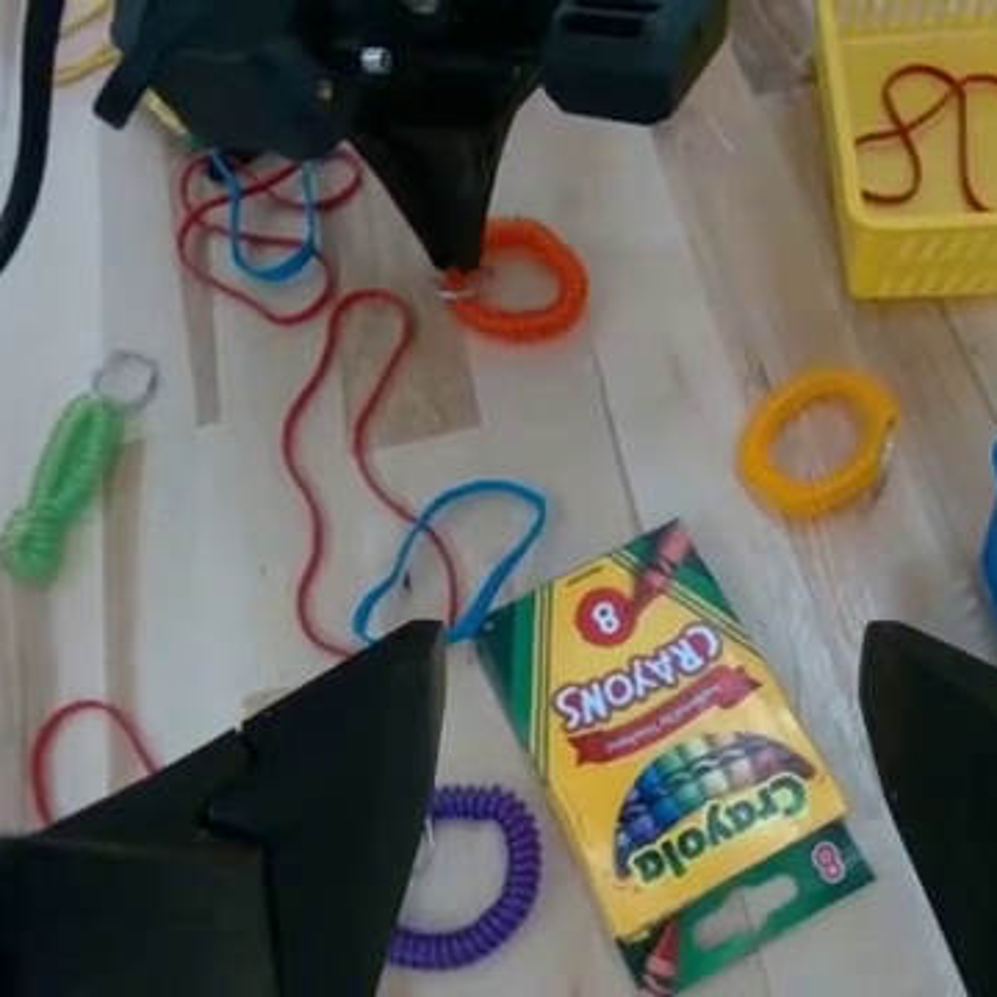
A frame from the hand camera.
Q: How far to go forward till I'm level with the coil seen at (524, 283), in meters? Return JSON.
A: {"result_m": 0.242}
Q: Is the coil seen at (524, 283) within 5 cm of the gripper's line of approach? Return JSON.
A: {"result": true}
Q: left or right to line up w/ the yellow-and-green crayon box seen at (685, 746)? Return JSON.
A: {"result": "right"}
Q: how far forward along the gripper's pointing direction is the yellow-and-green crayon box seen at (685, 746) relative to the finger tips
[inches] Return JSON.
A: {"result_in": 4.5}
